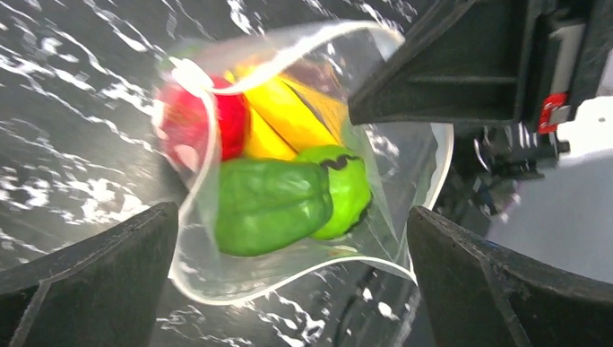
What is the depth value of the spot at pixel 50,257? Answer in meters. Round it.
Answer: 0.09 m.
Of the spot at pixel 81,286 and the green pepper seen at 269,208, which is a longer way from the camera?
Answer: That's the green pepper seen at 269,208.
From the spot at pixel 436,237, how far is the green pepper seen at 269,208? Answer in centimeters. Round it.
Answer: Close to 15 cm.
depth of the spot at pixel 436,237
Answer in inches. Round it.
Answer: Maybe 5 in.
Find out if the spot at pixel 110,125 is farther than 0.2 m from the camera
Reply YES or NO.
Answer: YES
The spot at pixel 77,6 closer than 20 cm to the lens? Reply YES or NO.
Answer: NO
